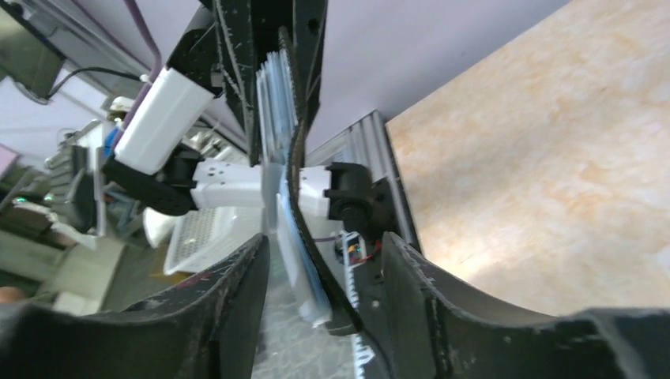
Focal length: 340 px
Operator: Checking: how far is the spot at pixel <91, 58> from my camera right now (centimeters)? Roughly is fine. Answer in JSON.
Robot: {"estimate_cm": 63}
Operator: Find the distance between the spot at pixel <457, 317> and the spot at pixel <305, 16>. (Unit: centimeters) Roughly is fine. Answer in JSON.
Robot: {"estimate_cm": 19}
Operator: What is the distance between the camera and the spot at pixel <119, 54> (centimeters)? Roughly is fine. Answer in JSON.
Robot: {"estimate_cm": 63}
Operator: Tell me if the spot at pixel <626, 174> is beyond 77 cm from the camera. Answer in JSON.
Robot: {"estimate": false}
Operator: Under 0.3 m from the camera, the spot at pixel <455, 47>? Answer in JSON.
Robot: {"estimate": false}
